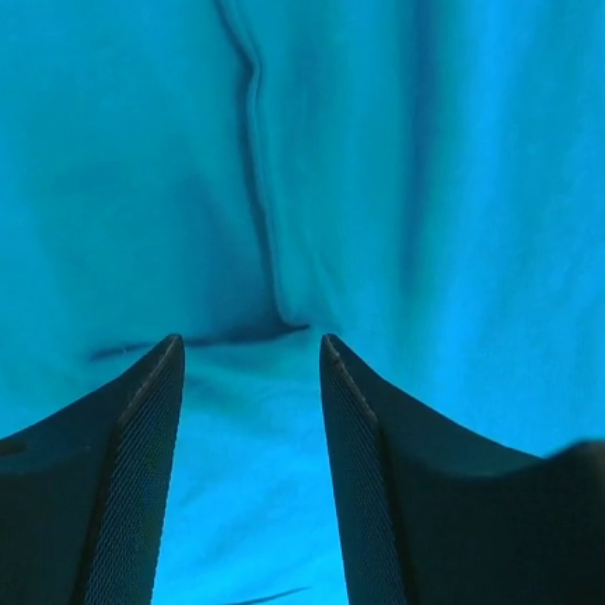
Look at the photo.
- From fingertips to the teal cloth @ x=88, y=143, what's the distance?
- The teal cloth is 7.1 cm away.
